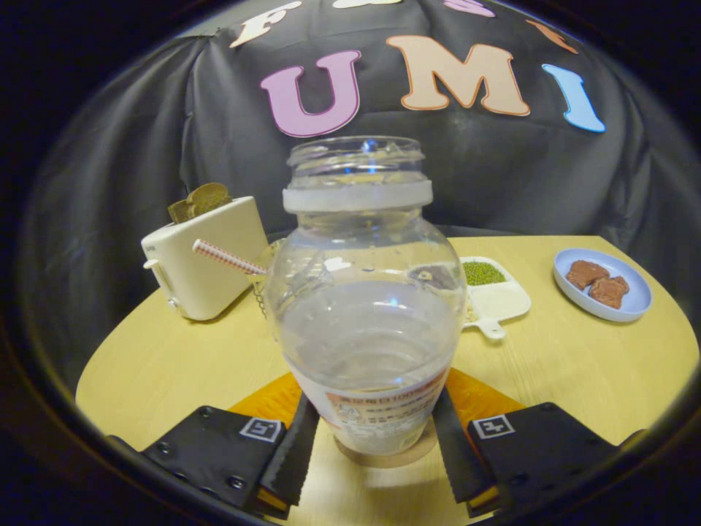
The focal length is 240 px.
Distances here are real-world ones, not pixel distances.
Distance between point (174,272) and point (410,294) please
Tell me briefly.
Roughly 32.6 cm.
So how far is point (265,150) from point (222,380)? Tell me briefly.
About 66.5 cm apart.
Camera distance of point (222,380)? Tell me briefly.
Approximately 20.4 cm.
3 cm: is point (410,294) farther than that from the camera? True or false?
true
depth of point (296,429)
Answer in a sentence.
It's roughly 7.2 cm from the lens.
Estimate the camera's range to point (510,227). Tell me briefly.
Around 51.8 cm.
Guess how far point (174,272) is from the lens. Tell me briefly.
About 26.1 cm.
